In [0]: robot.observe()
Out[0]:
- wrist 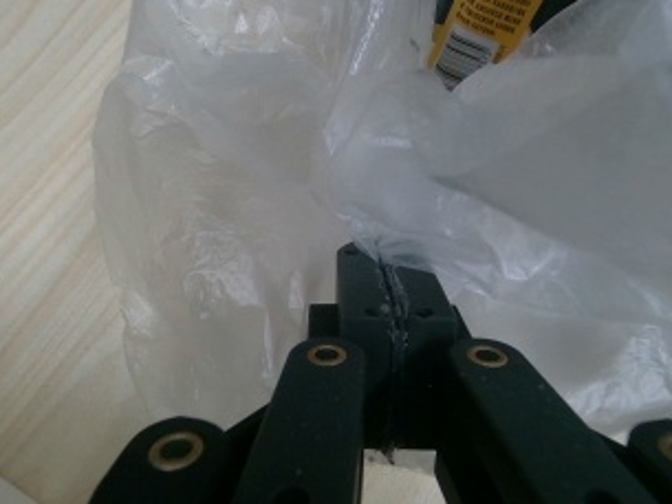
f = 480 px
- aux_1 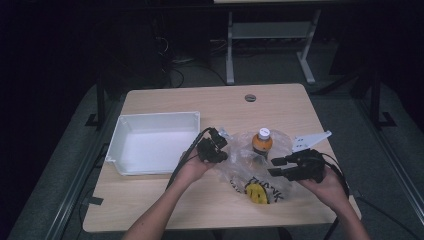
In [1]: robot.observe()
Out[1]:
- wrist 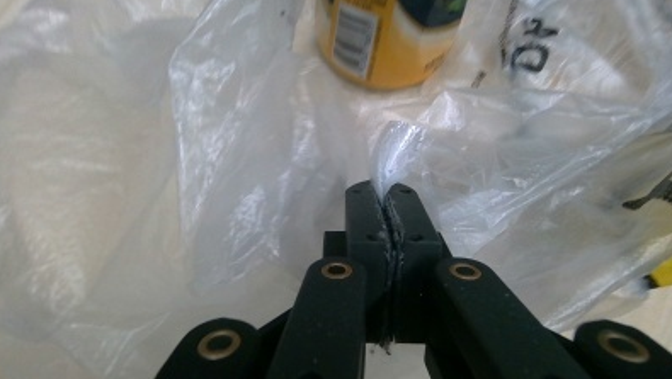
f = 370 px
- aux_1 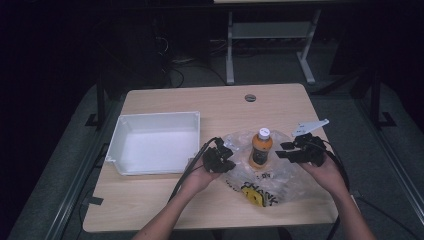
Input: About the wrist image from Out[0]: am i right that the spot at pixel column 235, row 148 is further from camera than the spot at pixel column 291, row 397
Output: Yes
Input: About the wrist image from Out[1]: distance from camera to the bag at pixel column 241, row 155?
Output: Around 5.6 inches
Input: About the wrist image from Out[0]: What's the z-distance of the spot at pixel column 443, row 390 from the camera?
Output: Around 3.0 inches
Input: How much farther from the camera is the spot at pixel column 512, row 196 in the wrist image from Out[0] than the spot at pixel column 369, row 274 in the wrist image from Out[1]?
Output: 3.0 inches
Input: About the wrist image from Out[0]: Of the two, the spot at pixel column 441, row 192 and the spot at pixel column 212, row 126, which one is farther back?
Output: The spot at pixel column 212, row 126
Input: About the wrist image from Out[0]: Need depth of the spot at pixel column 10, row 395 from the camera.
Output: Around 5.8 inches
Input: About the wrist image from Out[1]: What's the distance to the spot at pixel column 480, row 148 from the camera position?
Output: Around 5.3 inches
